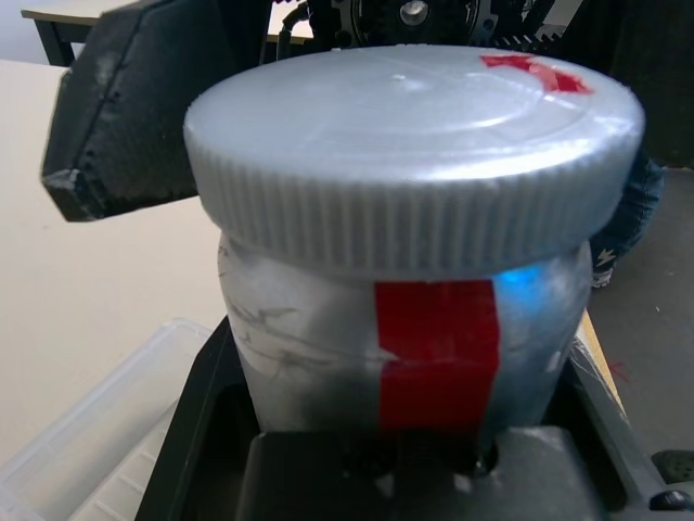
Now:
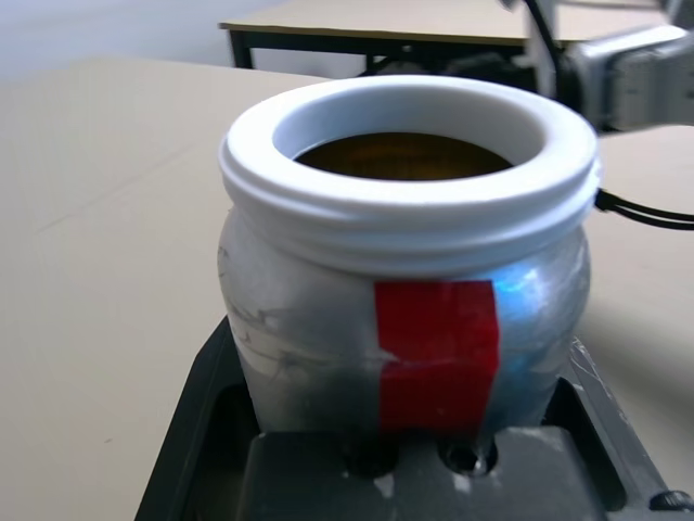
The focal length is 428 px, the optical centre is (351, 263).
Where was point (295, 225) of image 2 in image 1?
moved
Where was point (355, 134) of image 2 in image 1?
out of view
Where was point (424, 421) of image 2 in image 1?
on the gripper
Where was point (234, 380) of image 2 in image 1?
on the gripper
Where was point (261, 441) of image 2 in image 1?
on the gripper
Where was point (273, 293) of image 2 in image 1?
moved
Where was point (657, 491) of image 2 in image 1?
on the gripper
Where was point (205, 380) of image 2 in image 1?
on the gripper
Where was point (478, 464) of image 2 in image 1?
on the gripper
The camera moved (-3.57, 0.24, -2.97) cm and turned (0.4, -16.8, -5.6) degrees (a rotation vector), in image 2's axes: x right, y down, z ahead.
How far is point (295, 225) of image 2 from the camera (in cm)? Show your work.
Match in image 1: it moved, so can't triangulate
Estimated depth ≈ 5.7 cm
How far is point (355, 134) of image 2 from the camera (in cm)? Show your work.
Match in image 1: out of view, so can't triangulate
Estimated depth ≈ 8.9 cm
